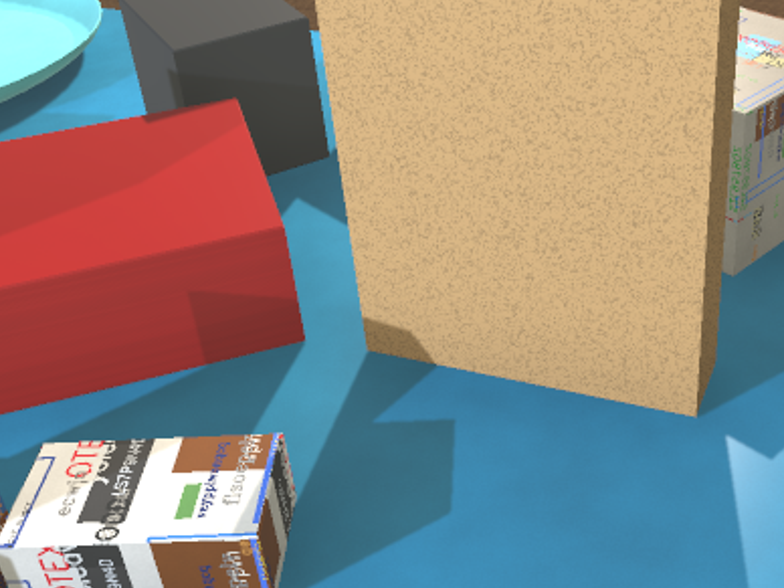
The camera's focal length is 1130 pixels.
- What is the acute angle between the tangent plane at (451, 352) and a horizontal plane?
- 90°
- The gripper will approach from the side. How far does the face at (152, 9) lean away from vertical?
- 90°
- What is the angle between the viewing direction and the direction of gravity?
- 56°
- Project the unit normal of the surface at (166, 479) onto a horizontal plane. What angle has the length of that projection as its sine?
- 0°
